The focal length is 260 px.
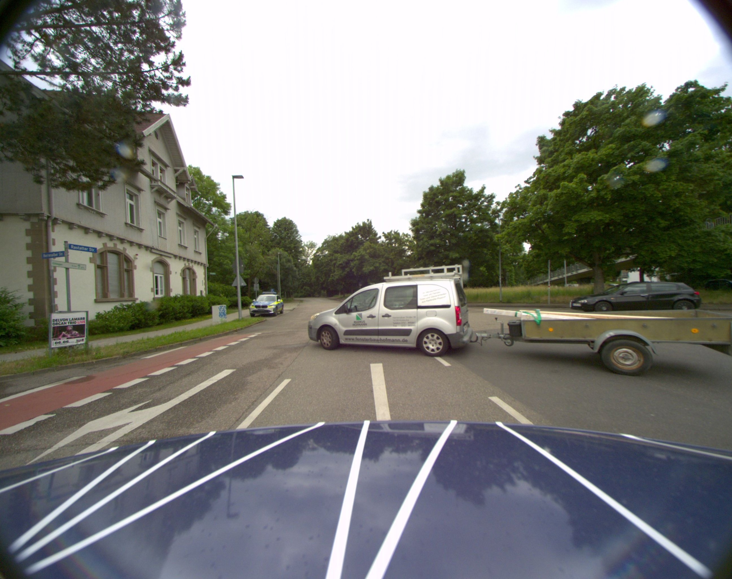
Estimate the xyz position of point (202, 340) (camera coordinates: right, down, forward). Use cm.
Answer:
(-617, 180, 958)

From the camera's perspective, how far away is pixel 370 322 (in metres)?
6.04

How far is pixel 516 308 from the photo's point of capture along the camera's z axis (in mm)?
18917

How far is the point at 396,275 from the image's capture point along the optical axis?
3562 centimetres

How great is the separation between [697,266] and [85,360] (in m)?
27.3

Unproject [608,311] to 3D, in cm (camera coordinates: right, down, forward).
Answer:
(1077, 84, 1147)

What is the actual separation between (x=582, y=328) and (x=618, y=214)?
14.3 m

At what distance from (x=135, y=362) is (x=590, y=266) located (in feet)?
84.0

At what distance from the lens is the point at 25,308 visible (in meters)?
9.49

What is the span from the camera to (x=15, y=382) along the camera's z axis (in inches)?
217

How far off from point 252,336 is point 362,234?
3514 centimetres

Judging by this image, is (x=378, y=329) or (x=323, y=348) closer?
(x=378, y=329)

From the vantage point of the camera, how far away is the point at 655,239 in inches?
600

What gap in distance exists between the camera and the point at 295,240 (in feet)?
210

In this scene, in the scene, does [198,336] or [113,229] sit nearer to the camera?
[198,336]

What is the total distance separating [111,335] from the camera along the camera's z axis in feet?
35.3

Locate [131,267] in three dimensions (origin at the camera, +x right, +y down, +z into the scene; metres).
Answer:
(-13.48, -1.43, 14.70)

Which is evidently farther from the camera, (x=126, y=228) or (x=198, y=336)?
(x=126, y=228)

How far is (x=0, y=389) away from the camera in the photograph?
208 inches

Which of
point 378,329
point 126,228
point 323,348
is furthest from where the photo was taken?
point 126,228

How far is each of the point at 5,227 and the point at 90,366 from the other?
8135 millimetres

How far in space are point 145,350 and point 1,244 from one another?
7629 mm

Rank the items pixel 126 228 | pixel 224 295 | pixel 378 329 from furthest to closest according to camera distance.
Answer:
1. pixel 224 295
2. pixel 126 228
3. pixel 378 329
